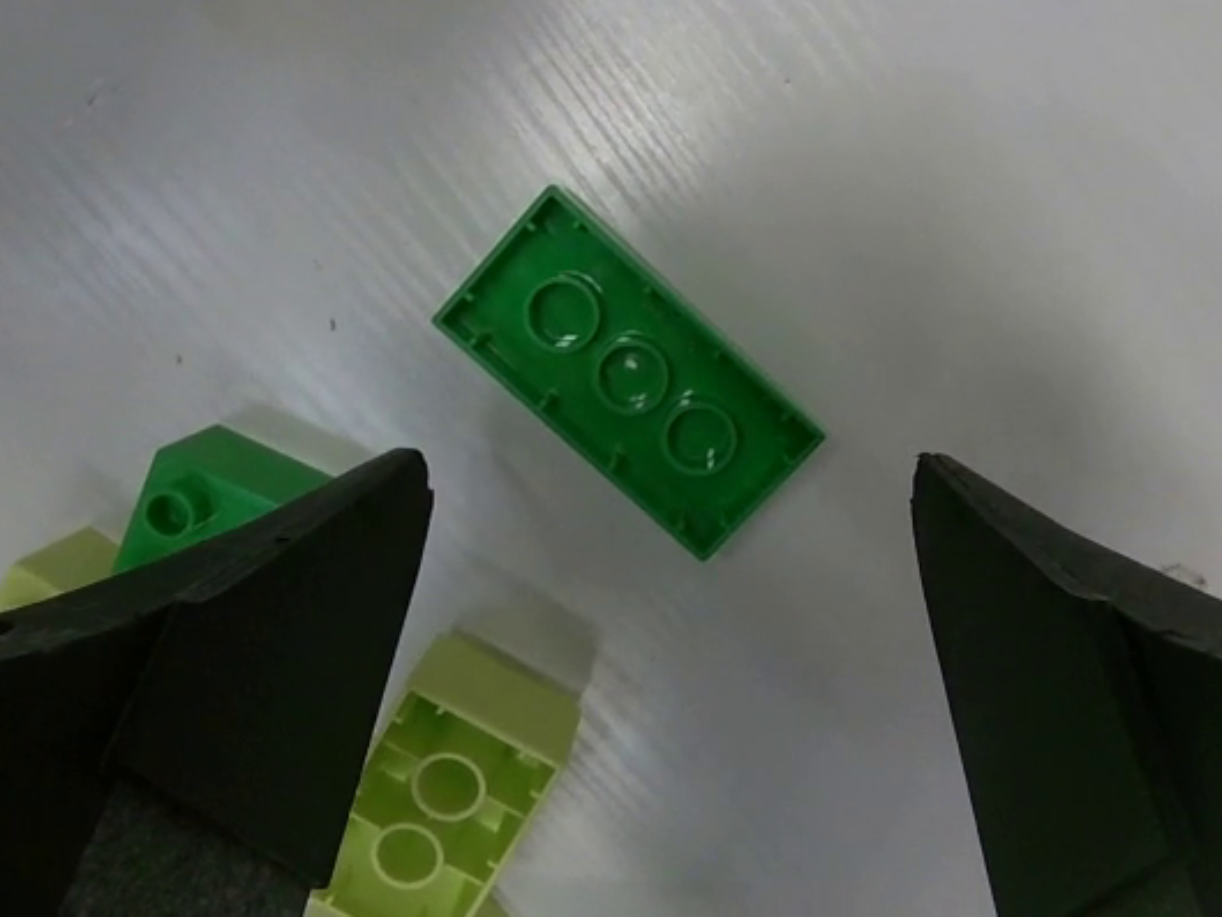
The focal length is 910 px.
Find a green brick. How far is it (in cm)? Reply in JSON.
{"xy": [571, 322], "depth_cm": 15.8}
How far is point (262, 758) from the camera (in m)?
0.095
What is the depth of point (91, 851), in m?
0.071
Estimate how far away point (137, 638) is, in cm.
7.5
